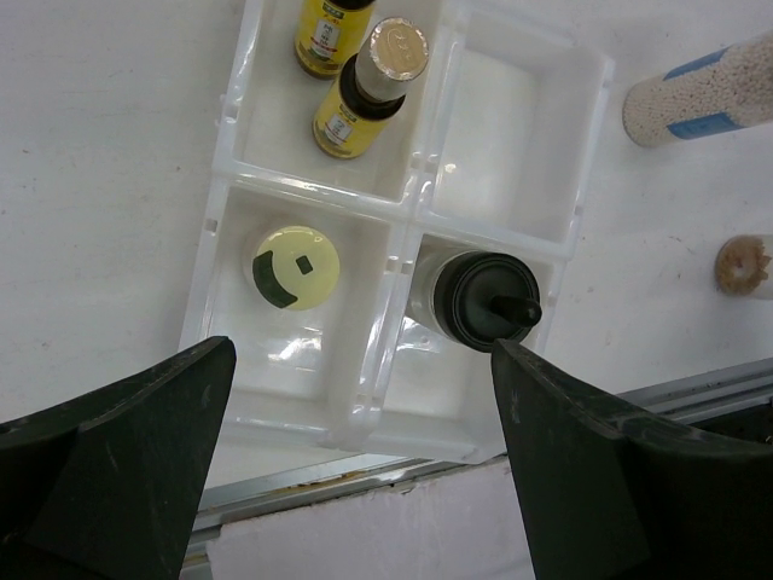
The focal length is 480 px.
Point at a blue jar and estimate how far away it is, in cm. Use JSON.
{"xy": [702, 92], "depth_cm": 34.2}
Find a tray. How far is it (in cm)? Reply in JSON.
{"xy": [519, 133], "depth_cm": 39.4}
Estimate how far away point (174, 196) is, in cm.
33.8
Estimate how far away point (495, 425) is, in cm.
36.8
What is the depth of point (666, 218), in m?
0.443
